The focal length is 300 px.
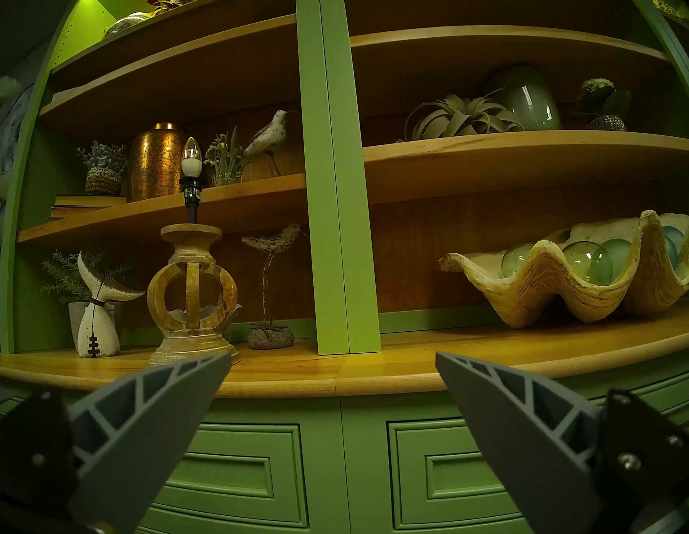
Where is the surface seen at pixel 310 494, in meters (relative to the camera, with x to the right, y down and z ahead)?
(-0.040, 0.271, 0.326)

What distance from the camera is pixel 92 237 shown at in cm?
66.9

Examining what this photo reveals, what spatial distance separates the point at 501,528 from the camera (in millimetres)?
295

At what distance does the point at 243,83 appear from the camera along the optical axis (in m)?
0.731

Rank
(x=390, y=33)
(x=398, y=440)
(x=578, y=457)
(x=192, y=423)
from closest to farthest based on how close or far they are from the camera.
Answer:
(x=578, y=457) < (x=192, y=423) < (x=398, y=440) < (x=390, y=33)

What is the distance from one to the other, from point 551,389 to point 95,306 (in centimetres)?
78.5

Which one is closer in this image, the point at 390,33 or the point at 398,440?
the point at 398,440

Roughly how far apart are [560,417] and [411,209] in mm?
740

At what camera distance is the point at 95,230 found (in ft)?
2.059

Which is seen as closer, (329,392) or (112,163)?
(329,392)

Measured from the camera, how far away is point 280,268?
0.786 metres

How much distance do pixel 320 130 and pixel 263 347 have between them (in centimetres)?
42.4

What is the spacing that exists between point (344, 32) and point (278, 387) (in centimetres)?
63.6

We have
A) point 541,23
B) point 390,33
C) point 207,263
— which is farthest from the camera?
point 541,23

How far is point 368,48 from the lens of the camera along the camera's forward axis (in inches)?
22.22

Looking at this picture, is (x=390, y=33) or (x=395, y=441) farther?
(x=390, y=33)

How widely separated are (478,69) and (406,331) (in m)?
0.640

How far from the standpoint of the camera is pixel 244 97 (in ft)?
2.573

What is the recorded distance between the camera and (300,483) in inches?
12.94

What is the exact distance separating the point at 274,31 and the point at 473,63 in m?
0.440

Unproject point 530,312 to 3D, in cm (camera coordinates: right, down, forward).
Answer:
(34.8, 8.4, 54.1)

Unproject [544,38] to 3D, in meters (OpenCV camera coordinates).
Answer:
(0.421, -0.479, 0.531)

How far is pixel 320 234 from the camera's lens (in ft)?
1.646
